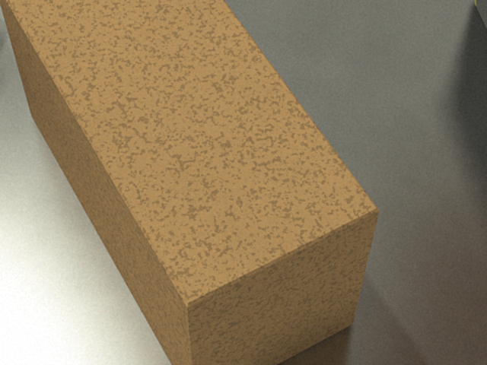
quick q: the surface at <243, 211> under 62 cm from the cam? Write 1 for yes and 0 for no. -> 1
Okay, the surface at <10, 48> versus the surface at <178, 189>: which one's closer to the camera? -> the surface at <178, 189>
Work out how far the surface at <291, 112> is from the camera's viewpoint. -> 33.0 cm
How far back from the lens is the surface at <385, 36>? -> 45.4 cm
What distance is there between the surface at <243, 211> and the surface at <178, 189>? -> 2.1 cm
